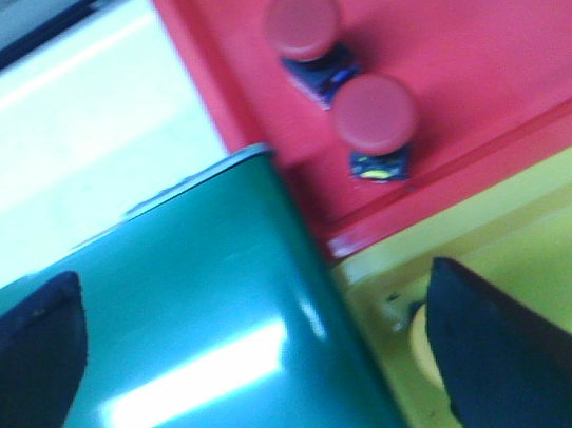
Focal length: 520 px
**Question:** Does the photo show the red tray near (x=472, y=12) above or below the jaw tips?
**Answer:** The red tray near (x=472, y=12) appears above the jaw tips in the photo.

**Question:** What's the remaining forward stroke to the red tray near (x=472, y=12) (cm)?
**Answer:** About 21.7 centimeters along the axis.

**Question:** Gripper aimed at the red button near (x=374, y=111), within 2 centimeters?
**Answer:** no

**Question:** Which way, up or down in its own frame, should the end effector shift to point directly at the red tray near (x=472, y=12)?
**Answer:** It's up.

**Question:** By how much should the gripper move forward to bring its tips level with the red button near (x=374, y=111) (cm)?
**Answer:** The red button near (x=374, y=111): 12.4 centimeters.

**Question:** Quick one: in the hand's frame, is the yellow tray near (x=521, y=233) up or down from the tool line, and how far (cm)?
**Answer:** Go 5.8 centimeters down.

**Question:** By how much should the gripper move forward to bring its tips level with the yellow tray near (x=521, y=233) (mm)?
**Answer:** 143 millimeters in the pointing direction.

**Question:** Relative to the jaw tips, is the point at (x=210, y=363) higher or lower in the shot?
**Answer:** In the shot, the point at (x=210, y=363) appears lower than the jaw tips.

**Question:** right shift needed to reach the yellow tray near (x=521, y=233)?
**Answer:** yes

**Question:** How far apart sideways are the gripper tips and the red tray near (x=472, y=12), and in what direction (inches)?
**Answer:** It's 4.9 inches to the right.

